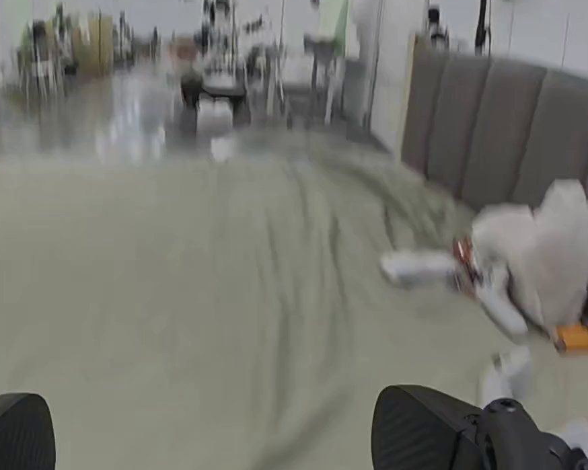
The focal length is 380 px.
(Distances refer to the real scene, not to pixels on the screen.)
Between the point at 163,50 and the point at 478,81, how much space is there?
6704 millimetres

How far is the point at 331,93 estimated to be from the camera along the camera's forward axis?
161.86 inches

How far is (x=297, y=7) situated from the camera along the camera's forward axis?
16.726 ft

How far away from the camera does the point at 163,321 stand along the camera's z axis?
0.44 m

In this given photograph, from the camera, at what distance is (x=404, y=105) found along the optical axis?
106.3 centimetres

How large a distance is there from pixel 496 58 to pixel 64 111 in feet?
15.42

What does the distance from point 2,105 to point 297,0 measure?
4661 millimetres

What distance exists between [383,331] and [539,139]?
1.558ft

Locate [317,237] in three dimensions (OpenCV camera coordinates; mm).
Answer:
(42, 5, 669)

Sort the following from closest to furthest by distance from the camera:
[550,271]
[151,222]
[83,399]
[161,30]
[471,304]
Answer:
[83,399] < [550,271] < [471,304] < [151,222] < [161,30]

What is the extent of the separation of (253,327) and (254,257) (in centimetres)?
16.2

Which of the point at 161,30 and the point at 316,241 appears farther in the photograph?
the point at 161,30

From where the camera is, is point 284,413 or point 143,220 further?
point 143,220

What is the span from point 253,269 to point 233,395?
23.3 cm

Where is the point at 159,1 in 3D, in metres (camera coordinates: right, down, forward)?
(-2.284, -4.242, 5.751)

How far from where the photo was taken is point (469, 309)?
537 mm

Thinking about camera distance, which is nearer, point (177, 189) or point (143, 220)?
point (143, 220)

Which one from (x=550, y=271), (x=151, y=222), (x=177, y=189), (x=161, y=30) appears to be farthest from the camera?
(x=161, y=30)

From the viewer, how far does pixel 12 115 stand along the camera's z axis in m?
3.69

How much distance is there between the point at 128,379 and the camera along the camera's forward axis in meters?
0.35

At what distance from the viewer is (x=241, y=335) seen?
44.0 centimetres

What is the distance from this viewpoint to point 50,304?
42.1cm

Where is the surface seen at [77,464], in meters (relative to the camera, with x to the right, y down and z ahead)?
(-0.175, 0.203, 0.254)
